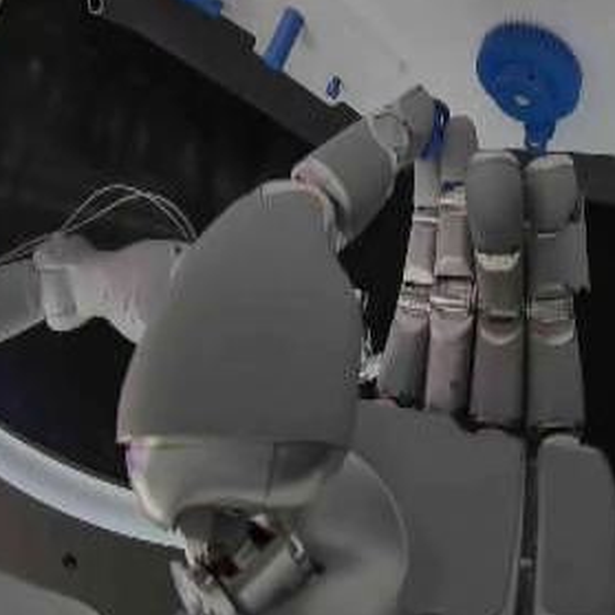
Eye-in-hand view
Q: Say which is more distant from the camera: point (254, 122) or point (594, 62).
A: point (254, 122)
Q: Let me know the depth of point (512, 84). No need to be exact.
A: ~11 cm
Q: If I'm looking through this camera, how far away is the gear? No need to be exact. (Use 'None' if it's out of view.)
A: ~10 cm
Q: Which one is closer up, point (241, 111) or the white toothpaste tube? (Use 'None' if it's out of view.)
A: None
